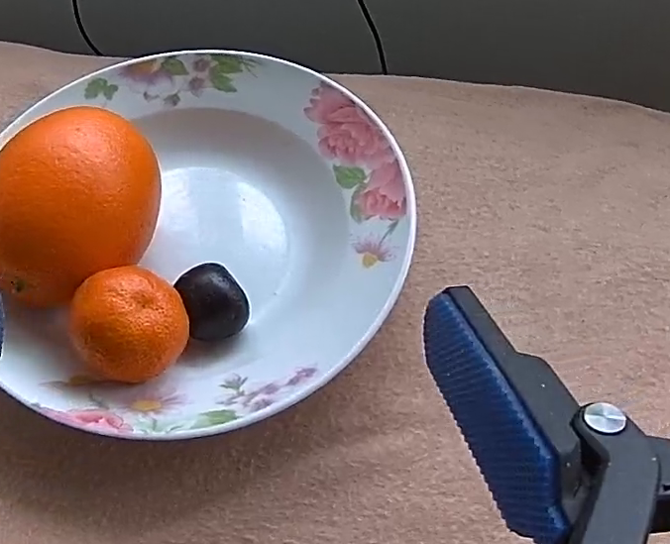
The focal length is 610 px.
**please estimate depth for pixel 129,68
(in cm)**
Around 25.4 cm.

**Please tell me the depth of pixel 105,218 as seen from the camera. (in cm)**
Its depth is about 18.4 cm.

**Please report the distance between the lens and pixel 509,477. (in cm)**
Around 8.7 cm.

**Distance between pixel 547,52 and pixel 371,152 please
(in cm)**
approx 26.1 cm

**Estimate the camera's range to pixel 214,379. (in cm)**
Its depth is about 18.9 cm.

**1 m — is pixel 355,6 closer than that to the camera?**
yes

